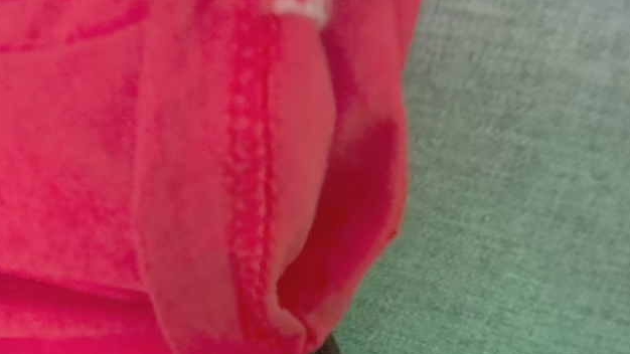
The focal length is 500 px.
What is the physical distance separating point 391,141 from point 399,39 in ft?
0.051

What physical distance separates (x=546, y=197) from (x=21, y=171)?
0.094 meters

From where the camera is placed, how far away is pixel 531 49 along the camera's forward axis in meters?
0.084

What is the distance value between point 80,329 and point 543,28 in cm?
10.0

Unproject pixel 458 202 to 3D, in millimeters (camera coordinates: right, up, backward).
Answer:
(25, -5, -88)

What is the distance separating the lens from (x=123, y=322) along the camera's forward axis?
0.311 feet

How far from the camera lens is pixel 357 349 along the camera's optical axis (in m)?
0.093

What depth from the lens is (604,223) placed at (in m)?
0.085

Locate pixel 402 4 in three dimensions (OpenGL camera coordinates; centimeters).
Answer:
(1.3, 2.6, -8.4)

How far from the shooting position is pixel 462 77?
0.086m

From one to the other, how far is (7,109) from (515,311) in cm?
9.9

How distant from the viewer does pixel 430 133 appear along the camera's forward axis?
0.286 ft

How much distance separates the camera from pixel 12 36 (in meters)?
0.091

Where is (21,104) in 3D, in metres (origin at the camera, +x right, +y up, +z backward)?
(-0.053, 0.013, -0.090)

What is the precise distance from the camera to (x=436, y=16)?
86 millimetres

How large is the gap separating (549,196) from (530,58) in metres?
0.022

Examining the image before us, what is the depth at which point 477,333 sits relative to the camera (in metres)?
0.089

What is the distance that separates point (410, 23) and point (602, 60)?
30 mm
